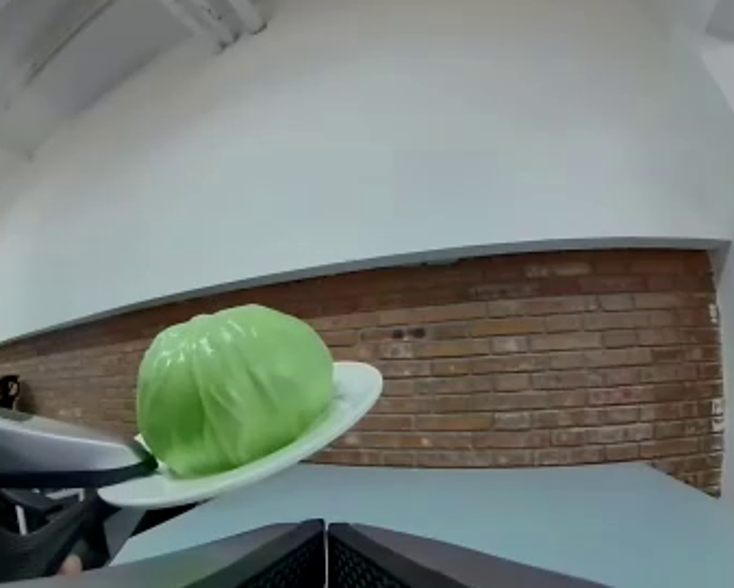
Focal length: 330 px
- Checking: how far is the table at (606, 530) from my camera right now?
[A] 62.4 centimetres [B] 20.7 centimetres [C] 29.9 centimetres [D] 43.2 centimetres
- D
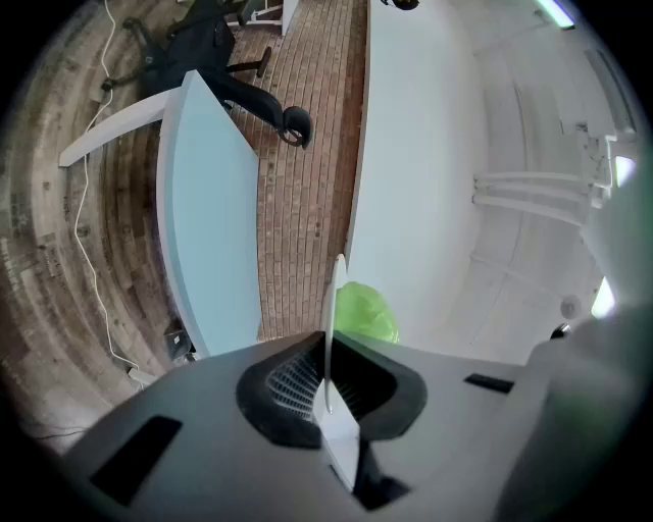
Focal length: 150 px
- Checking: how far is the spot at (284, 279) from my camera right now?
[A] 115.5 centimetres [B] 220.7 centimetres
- A
